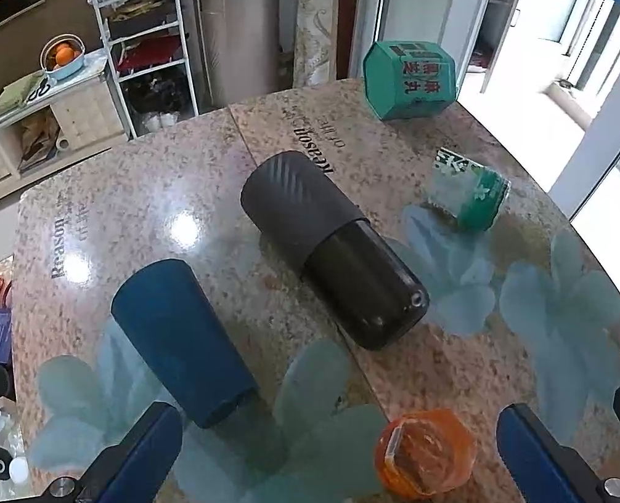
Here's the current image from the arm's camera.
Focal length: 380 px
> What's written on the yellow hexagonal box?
The hexagonal box is green, with red Chinese characters.
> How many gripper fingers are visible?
Two gripper fingers are visible.
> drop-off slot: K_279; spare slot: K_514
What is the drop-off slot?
K_279
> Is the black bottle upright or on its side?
The black bottle is lying on its side.
> Judge whether the blue cup located at (181, 342) lies more than 11 cm away from the camera. Answer yes or no.
yes
